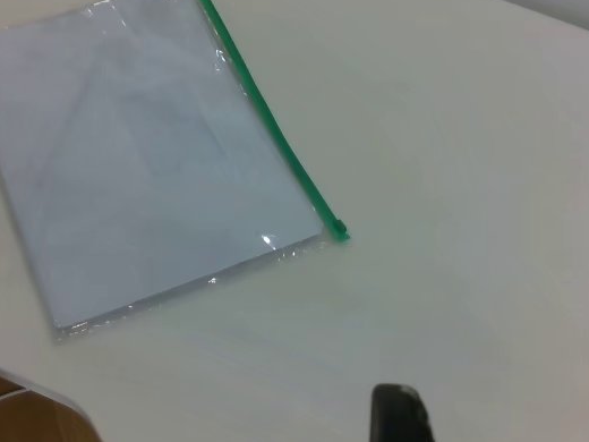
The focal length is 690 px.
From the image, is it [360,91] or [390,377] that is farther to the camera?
[360,91]

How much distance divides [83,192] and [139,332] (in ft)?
0.434

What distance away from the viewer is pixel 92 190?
0.552 m

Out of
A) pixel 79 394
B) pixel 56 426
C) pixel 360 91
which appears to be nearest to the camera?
pixel 79 394

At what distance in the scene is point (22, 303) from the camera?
0.493 meters

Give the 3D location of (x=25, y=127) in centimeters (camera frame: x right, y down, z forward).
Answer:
(-22.6, -7.9, 57.7)

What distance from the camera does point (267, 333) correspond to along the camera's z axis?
50.7 cm

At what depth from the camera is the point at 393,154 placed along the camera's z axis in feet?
2.023

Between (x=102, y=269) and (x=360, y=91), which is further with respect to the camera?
(x=360, y=91)

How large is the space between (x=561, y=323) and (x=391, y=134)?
0.215 m

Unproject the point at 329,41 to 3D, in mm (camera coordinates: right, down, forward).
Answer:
(33, -175, 683)

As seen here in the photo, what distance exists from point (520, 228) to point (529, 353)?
0.114 metres

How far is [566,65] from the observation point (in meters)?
0.708

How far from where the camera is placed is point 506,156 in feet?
2.076

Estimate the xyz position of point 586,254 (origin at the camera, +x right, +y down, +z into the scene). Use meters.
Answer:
(0.241, 0.028, 0.586)

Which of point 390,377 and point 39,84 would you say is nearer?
point 390,377

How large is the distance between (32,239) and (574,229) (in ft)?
1.457

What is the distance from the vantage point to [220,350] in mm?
494

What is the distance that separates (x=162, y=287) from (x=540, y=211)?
32.8cm

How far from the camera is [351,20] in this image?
702 millimetres

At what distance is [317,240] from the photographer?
1.829 ft

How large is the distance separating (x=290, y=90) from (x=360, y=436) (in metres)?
0.321

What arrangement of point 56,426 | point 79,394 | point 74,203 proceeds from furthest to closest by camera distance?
point 56,426, point 74,203, point 79,394
